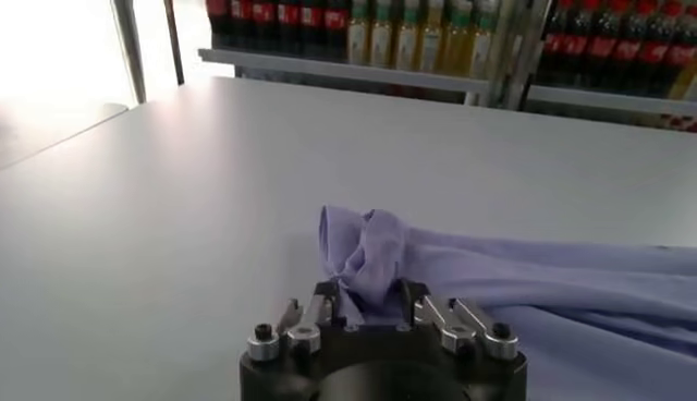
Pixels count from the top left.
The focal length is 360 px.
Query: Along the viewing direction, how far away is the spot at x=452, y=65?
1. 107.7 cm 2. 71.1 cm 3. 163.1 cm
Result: 1. 107.7 cm
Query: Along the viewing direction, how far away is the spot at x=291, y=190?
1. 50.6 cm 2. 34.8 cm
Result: 2. 34.8 cm
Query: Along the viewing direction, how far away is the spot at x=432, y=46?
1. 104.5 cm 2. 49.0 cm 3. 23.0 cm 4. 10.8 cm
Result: 1. 104.5 cm
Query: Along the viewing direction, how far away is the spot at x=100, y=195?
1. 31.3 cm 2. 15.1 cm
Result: 1. 31.3 cm
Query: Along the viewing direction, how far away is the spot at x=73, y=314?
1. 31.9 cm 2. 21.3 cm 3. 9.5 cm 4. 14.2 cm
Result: 2. 21.3 cm
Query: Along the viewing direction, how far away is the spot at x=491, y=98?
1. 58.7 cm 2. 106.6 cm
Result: 2. 106.6 cm
